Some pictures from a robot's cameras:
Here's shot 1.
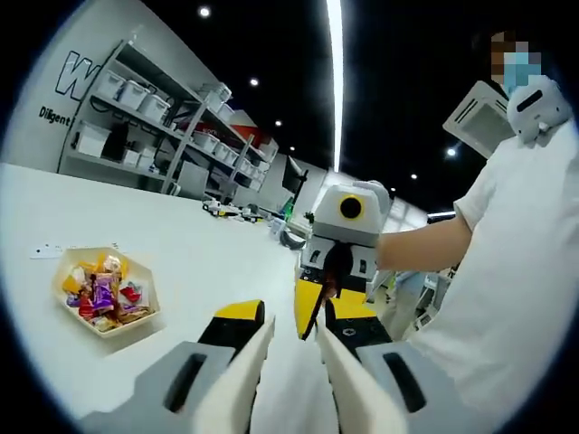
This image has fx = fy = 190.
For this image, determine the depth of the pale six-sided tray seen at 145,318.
Around 17.5 centimeters.
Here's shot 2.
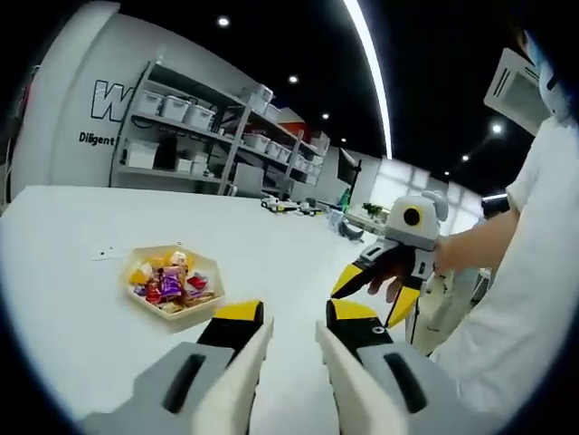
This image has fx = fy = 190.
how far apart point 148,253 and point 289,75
Around 356.7 centimeters.
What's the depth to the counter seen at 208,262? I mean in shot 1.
Around 51.5 centimeters.
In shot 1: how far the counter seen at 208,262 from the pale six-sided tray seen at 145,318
Around 34.3 centimeters.
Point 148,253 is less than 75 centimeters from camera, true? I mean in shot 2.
Yes.
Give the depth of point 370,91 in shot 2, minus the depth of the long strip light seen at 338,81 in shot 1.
74.7 centimeters.
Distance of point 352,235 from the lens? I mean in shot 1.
Around 20.7 centimeters.
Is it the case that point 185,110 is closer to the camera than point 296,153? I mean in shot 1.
Yes.
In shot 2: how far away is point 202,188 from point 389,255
Around 293.7 centimeters.
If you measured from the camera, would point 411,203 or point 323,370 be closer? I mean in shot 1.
Point 323,370.
